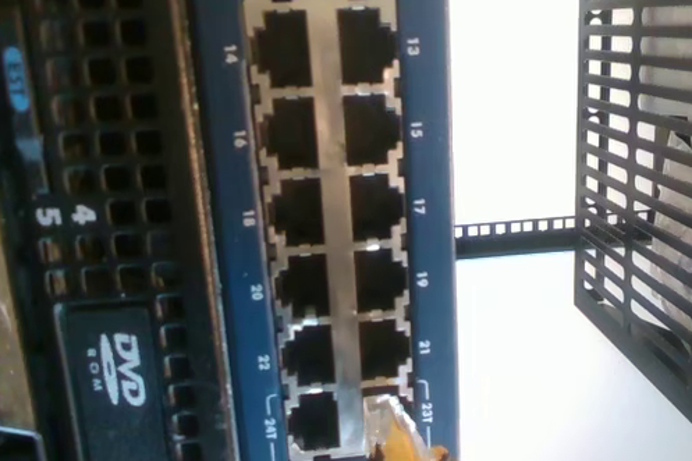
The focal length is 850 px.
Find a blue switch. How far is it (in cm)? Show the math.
Position in the image: (229, 224)
Opposite edges: (220, 272), (454, 265)
Span in the image = √((454 − 220)² + (272 − 265)²) = 234 px
Actual span ≈ 4.3 cm
Depth = focal length × actual span ÷ span in the image = 850 × 4.3 ÷ 234 = 15.6 cm
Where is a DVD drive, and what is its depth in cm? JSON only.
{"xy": [131, 365], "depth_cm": 14.8}
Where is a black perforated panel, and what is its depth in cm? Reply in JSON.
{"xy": [659, 183], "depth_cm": 44.8}
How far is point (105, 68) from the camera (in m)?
0.133
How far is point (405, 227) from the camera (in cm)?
15.9
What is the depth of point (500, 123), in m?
0.847
